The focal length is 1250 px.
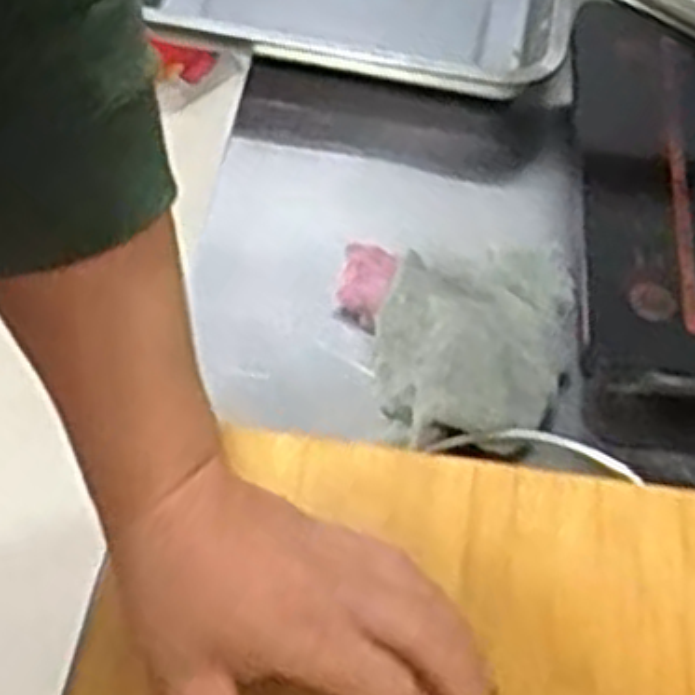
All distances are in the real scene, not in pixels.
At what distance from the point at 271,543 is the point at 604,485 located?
0.179 m

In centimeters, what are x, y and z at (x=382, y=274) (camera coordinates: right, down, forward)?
(2.0, -4.0, 68.2)

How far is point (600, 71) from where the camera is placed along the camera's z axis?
2.380 ft

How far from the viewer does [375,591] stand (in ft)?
1.665

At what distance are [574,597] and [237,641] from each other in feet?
0.536

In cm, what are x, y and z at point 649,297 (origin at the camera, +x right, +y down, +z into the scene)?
(15.3, -2.6, 62.5)

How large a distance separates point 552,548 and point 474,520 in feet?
0.123

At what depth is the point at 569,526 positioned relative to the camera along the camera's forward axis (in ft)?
1.903

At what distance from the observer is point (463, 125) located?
2.577 feet

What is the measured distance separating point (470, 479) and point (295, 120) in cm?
30.2

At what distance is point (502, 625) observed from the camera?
0.551m

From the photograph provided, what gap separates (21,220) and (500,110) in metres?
0.416

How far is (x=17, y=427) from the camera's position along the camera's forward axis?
128.9cm

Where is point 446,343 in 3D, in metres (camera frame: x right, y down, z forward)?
(0.051, -0.002, 0.635)

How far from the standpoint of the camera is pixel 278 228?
802mm

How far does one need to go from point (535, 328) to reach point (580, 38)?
197 mm

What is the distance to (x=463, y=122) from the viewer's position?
0.786m

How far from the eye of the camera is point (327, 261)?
2.624ft
